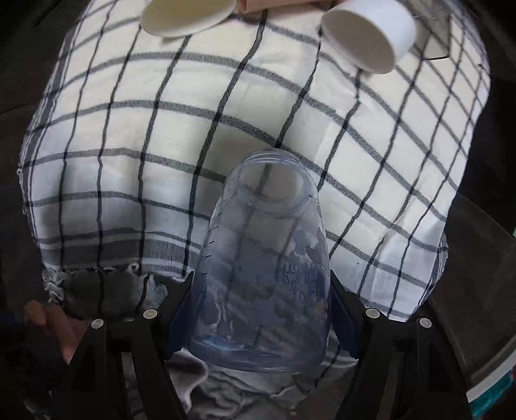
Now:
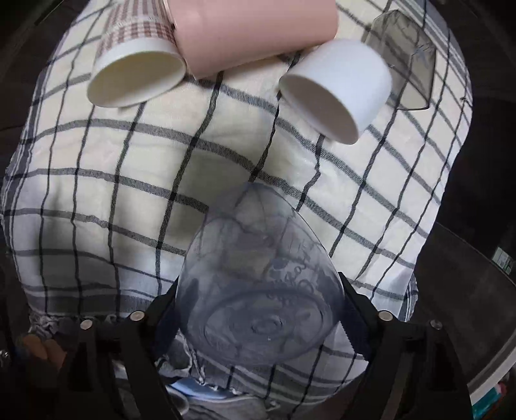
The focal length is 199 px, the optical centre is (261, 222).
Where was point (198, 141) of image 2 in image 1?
[246, 65]
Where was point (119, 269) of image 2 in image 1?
[147, 207]
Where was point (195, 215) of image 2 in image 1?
[241, 136]
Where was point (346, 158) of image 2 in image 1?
[383, 93]
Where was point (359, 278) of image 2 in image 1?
[397, 220]
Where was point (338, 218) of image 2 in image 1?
[378, 151]
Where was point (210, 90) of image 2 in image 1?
[256, 26]
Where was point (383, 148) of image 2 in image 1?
[413, 90]
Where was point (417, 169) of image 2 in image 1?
[445, 117]
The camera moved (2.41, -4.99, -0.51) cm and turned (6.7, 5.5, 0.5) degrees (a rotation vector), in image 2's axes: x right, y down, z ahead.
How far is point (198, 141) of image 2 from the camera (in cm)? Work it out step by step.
In image 1: (246, 65)
Lens distortion: too large to triangulate
Depth by eye ≈ 14.8 cm
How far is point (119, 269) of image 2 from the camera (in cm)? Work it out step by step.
In image 1: (147, 207)
Lens distortion: too large to triangulate
Depth by eye ≈ 18.9 cm
